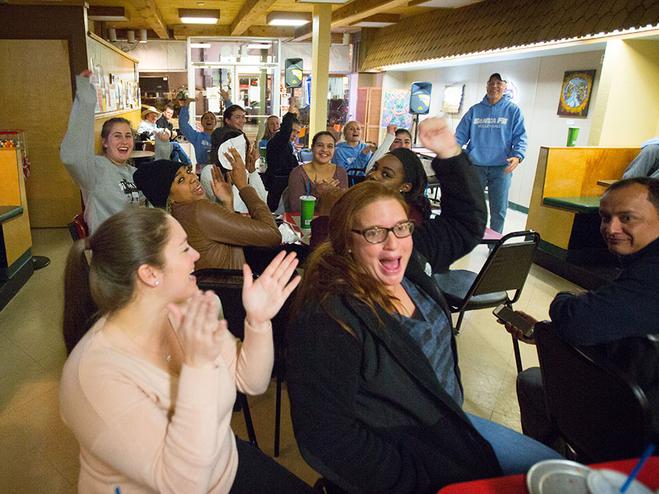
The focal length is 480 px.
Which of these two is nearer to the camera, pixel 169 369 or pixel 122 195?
pixel 169 369

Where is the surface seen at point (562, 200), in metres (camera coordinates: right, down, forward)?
(2.35, -0.47, 4.93)

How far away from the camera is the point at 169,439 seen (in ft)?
3.20

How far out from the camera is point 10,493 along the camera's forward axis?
6.25 ft

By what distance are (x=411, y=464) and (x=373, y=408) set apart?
0.17m

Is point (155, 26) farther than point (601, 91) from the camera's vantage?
Yes

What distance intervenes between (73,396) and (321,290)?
66 centimetres

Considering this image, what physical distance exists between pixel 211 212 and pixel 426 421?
4.56ft

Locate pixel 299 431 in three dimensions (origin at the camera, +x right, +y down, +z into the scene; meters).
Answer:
(-0.08, 0.50, 1.28)

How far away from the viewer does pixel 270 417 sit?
2.48 m

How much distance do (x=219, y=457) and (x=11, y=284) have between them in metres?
3.53

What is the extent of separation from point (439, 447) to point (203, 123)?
18.3 feet

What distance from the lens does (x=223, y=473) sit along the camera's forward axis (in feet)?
4.05

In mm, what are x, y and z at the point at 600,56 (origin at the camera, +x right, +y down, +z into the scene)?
(3392, -2394, 6134)

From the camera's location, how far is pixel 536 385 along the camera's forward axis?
6.42ft

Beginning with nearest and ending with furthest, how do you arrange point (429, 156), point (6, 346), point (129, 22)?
point (6, 346)
point (429, 156)
point (129, 22)

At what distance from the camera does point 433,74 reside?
1042cm

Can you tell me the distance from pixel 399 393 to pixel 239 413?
4.84ft

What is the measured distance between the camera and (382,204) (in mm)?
1481

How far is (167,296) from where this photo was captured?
3.94ft

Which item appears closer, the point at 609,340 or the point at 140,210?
the point at 140,210

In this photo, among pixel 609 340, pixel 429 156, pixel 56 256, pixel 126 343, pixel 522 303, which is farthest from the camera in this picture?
pixel 429 156

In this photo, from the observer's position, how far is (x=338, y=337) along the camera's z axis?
1.24m
